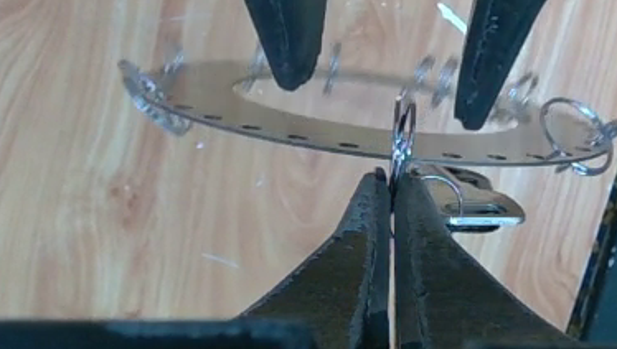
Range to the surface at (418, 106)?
39.9 cm
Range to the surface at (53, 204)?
44.2 cm
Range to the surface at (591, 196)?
40.2 cm
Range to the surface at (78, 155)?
43.1 cm
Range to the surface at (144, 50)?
40.7 cm
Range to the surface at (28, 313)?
46.5 cm
